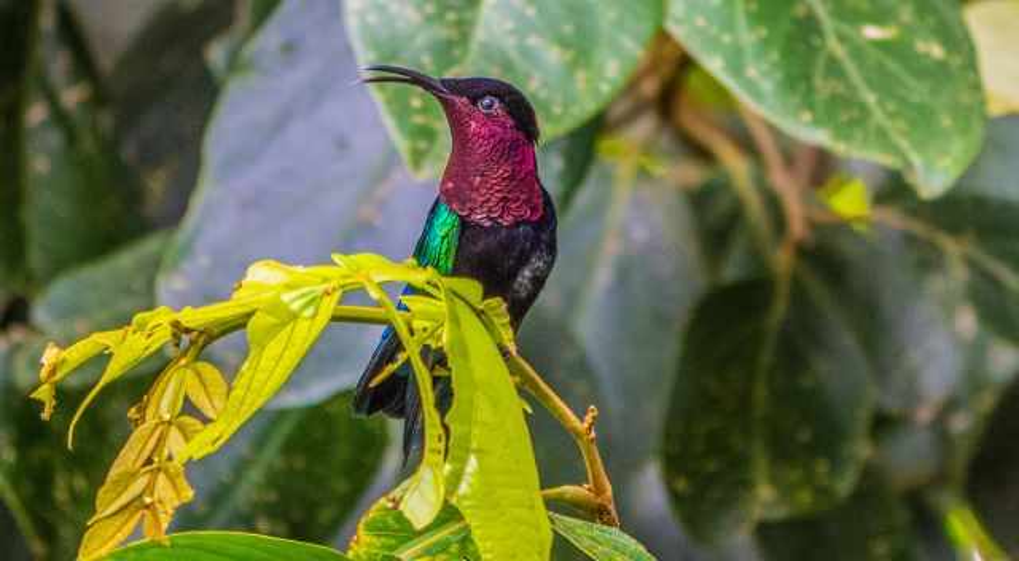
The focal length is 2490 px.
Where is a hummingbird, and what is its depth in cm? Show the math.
Location: (472, 225)
Opposite edges: (405, 458), (507, 85)
Size in pixels = √((507 − 405)² + (458 − 85)²) = 387 px
Real size ≈ 9.0 cm
Depth = focal length × real size / size in pixels = 2490 × 9.0 / 387 = 57.9 cm
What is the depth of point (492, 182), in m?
0.58
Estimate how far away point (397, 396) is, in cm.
58.6
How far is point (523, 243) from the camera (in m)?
0.58
